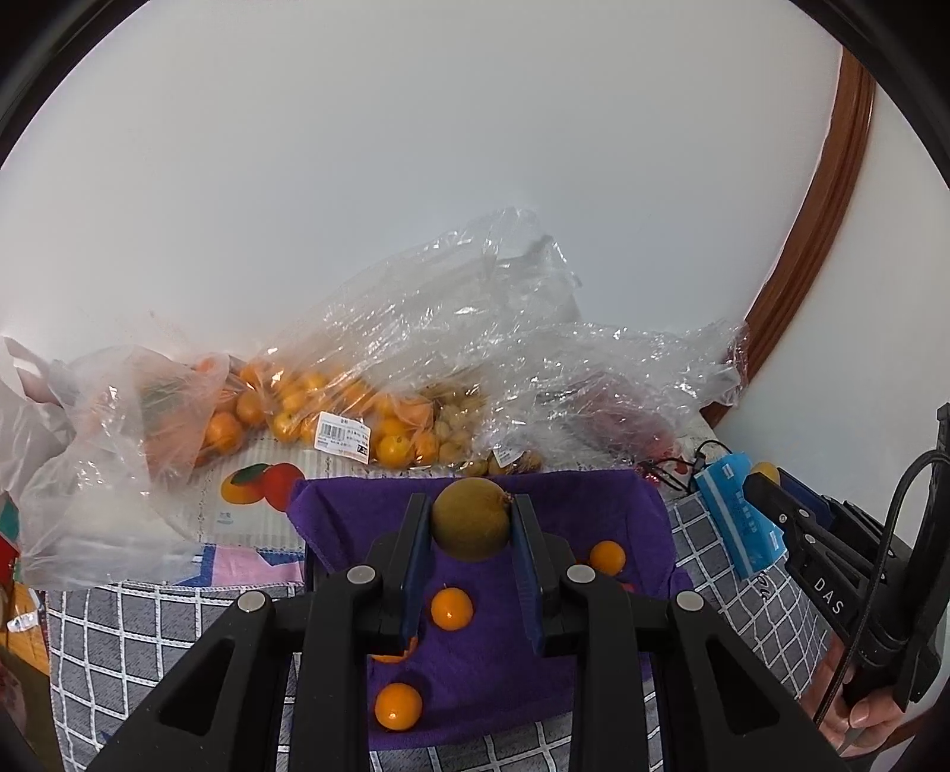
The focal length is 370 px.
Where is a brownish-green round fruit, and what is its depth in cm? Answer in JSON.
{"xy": [469, 513], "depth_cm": 11.4}
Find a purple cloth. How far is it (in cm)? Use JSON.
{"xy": [480, 679], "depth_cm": 22.0}
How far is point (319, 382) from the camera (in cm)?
31.0
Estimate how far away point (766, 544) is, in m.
0.30
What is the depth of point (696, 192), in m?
0.31
